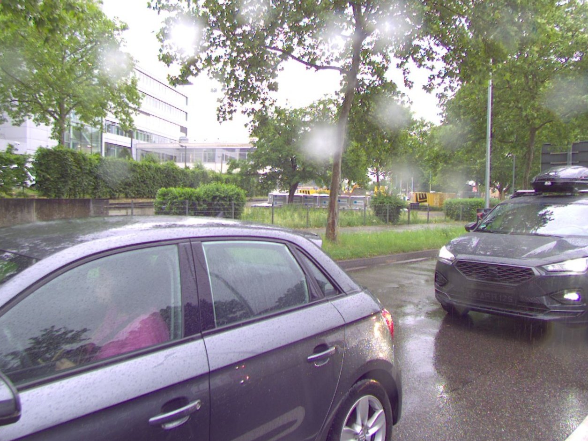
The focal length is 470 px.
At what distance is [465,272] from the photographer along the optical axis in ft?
19.3

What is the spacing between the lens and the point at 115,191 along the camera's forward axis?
825 inches

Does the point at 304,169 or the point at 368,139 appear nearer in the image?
the point at 368,139

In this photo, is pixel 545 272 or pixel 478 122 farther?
pixel 478 122

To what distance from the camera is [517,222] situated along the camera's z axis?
793 cm

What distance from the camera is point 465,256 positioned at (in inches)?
233

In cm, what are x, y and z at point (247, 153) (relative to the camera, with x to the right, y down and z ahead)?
(-363, -501, 3559)

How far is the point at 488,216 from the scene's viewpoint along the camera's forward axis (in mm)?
7242

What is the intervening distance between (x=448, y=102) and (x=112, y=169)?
17.3m

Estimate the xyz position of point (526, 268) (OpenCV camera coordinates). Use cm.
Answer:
(258, 51, 555)

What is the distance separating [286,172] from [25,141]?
31.5 m

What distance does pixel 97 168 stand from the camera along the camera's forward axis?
19.3m

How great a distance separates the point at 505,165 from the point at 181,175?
33.3 meters

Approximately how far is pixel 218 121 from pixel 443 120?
15996 mm

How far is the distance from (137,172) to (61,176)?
6.09 metres

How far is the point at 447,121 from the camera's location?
25.9 meters

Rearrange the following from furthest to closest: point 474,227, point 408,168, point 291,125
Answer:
point 408,168 → point 291,125 → point 474,227

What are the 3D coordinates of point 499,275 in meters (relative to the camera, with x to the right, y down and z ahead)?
(2.32, 0.60, 5.62)

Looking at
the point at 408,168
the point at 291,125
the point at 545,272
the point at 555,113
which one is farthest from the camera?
the point at 408,168

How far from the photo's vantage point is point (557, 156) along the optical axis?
102 ft

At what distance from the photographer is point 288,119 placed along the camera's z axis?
33772mm

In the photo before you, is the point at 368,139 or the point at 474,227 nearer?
the point at 474,227

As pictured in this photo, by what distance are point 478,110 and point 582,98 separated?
16.1 feet
